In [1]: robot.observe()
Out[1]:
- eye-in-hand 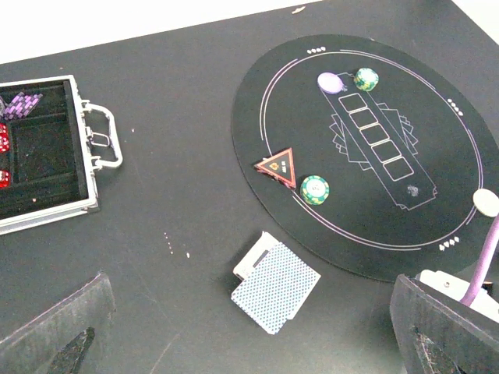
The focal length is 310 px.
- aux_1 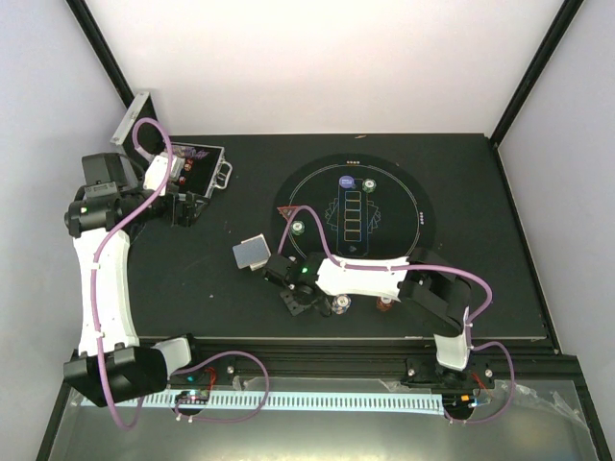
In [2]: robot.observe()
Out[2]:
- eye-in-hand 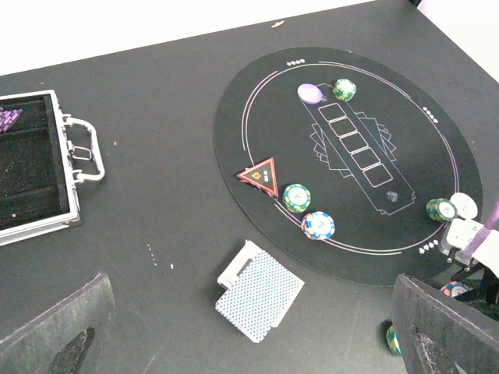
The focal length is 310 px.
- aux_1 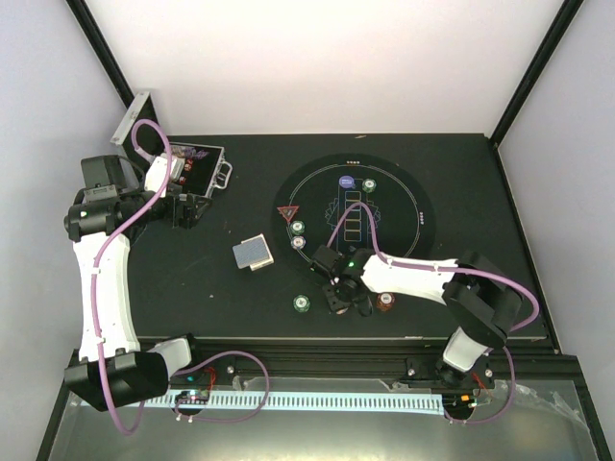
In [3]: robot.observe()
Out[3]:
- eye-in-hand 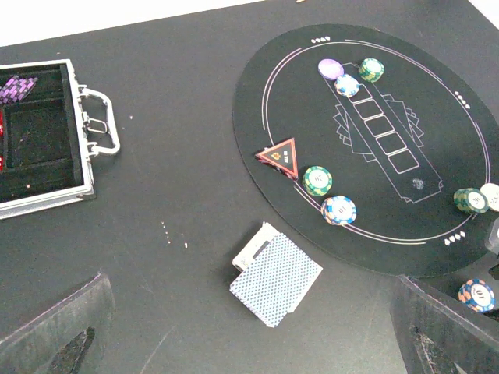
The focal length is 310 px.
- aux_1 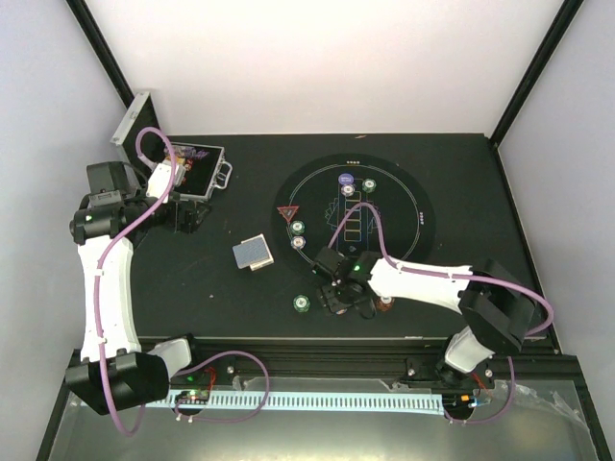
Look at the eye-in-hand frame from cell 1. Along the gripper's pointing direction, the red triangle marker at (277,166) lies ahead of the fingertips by 34.9 centimetres.
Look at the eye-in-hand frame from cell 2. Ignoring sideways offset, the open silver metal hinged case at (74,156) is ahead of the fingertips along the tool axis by 32.5 centimetres.
